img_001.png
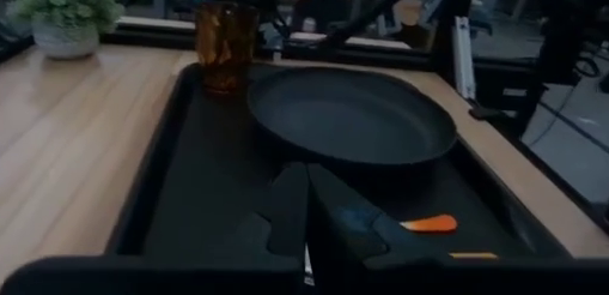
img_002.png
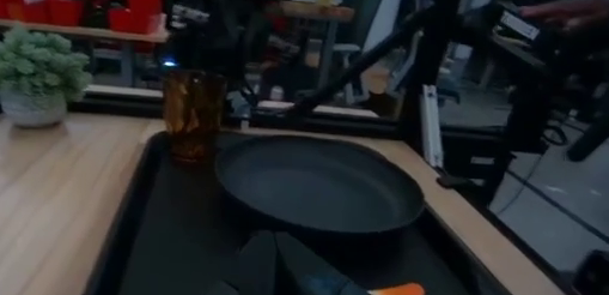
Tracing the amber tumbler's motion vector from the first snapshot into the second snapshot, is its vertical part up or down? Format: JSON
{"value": "down"}
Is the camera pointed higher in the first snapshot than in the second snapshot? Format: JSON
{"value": "no"}
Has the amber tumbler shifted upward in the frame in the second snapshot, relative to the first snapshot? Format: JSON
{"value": "no"}
